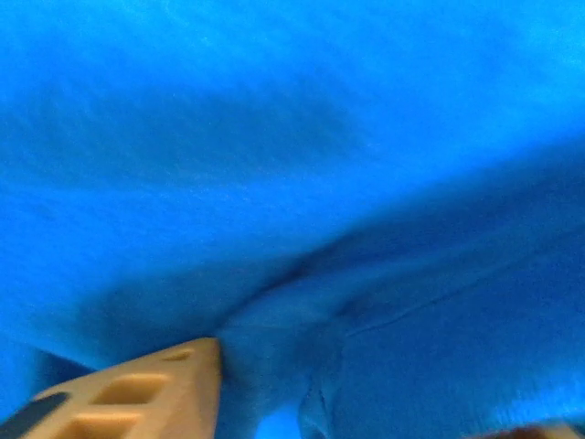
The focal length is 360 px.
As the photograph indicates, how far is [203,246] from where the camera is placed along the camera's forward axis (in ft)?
0.261

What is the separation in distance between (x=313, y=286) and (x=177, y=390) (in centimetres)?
3.6

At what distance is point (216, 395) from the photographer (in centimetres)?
8.7

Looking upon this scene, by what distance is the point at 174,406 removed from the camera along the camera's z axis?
0.210 ft

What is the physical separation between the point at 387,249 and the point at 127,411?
60 millimetres

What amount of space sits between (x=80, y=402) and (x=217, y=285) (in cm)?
3.4

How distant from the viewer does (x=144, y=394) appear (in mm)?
72

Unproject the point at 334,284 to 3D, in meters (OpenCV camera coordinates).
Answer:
(0.011, 0.015, 0.084)

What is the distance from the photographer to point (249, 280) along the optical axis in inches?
3.34

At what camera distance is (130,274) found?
0.079 metres

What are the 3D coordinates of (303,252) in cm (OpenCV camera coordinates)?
(0.4, 0.8, 8.4)

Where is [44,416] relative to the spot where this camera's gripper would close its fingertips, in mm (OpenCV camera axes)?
(-42, -3, -35)

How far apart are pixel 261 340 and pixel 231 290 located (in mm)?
14

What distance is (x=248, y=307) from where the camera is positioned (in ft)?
0.282

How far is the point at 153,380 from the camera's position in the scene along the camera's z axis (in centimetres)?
7.1

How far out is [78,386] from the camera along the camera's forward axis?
6.7 cm

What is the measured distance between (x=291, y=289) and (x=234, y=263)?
0.048ft

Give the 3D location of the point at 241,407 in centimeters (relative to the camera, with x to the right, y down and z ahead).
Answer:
(-1.2, 4.7, 8.9)
